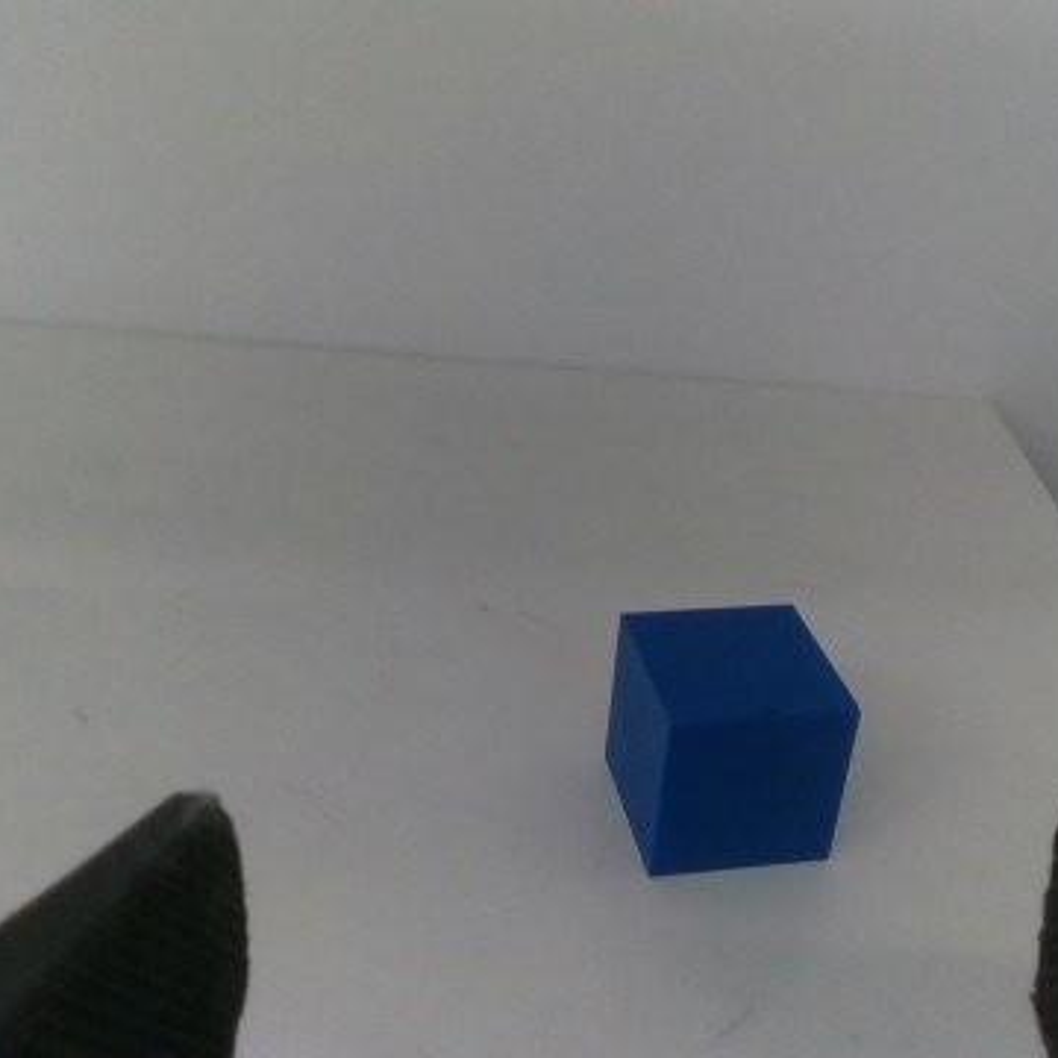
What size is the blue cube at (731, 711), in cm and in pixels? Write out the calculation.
Actual span: about 6.9 cm
Opposite edges: (726, 610), (740, 868)
Span in pixels = sqrt((740 - 726)^2 + (868 - 610)^2) = 258 px
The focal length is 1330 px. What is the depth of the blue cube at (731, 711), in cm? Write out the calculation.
Depth = focal length * actual span / span in pixels = 1330 * 6.9 / 258 = 35.6 cm
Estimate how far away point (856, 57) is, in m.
0.58
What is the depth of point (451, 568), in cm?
47.2
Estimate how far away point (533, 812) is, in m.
0.37
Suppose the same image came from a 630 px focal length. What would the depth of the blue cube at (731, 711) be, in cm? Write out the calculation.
Depth = focal length * actual span / span in pixels = 630 * 6.9 / 258 = 16.8 cm
